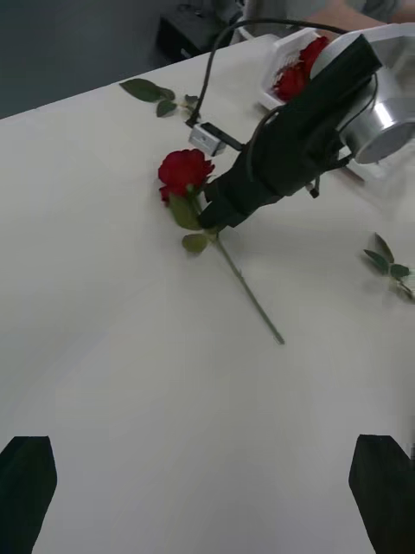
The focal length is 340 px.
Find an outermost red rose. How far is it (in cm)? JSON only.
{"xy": [176, 171], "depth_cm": 47.8}
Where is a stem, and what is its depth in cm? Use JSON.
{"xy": [218, 241], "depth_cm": 50.2}
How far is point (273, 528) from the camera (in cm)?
33.3
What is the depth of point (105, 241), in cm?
43.7
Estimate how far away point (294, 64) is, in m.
0.798
